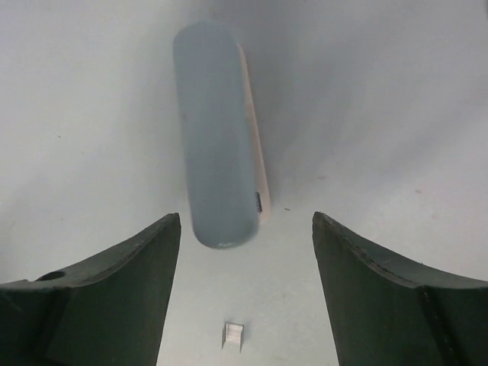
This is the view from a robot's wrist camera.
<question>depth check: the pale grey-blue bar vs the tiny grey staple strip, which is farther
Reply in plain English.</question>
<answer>Comparing the pale grey-blue bar with the tiny grey staple strip, the object at greater depth is the tiny grey staple strip.</answer>
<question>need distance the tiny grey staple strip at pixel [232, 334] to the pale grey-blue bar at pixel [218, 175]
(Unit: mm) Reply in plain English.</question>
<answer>The distance separating the tiny grey staple strip and the pale grey-blue bar is roughly 124 mm.</answer>
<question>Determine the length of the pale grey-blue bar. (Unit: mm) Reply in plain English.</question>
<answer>Tip to tip, the pale grey-blue bar measures about 99 mm.</answer>
